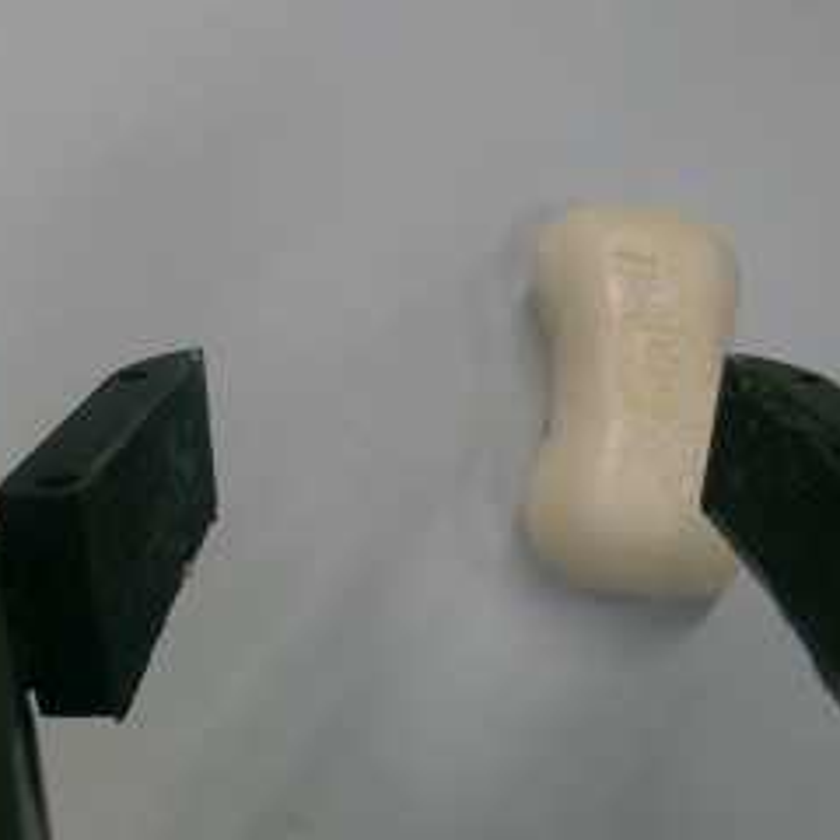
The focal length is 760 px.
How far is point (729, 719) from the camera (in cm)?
17.4
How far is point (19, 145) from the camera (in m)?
0.213
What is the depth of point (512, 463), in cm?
19.1
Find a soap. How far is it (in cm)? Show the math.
Location: (628, 421)
Opposite edges: (631, 208), (631, 593)
Size in pixels = 593 - 208 = 385 px
Actual size ≈ 8.9 cm
Depth = focal length * actual size / size in pixels = 760 * 8.9 / 385 = 17.6 cm
